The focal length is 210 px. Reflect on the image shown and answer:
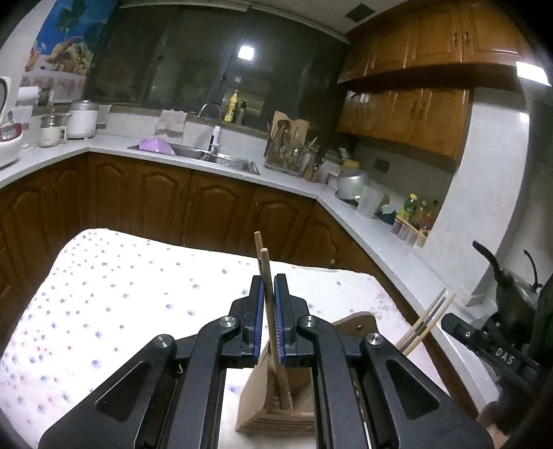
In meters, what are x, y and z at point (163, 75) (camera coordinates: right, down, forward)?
(-0.870, -1.288, 1.312)

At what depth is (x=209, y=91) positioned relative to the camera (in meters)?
1.45

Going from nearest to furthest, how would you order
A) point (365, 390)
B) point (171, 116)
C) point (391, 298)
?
point (365, 390), point (391, 298), point (171, 116)

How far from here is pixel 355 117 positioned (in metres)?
1.37

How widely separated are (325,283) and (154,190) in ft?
3.31

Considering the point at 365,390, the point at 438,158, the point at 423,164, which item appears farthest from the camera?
the point at 423,164

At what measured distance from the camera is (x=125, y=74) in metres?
1.21

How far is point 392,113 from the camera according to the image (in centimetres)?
97.7

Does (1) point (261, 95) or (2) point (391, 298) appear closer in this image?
(2) point (391, 298)

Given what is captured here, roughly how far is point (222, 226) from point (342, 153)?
122.8 cm

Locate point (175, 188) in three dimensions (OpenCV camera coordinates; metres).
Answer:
(-0.492, -0.212, 1.075)

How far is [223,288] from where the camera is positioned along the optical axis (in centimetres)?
38.6

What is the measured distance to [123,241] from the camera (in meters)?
0.39

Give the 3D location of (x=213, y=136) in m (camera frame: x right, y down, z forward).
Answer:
(-0.365, -0.626, 1.350)

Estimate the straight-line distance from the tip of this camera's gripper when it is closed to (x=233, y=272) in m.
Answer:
0.31

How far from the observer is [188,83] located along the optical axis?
138.6cm

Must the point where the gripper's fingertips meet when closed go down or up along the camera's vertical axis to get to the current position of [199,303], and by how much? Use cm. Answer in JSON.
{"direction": "down", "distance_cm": 9.6}

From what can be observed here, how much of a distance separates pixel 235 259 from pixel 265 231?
81.0cm

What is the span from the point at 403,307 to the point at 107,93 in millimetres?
2434

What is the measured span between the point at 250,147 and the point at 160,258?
132.2cm

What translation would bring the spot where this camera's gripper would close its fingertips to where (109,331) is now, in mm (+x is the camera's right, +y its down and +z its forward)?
(-225, 116, 86)

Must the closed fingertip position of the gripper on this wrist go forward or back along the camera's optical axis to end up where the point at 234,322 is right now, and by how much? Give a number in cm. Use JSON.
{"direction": "back", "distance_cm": 5.3}

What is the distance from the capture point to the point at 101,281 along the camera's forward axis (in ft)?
0.94

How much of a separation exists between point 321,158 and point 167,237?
1.16m

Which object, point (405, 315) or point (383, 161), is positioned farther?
point (383, 161)

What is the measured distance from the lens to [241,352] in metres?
0.07
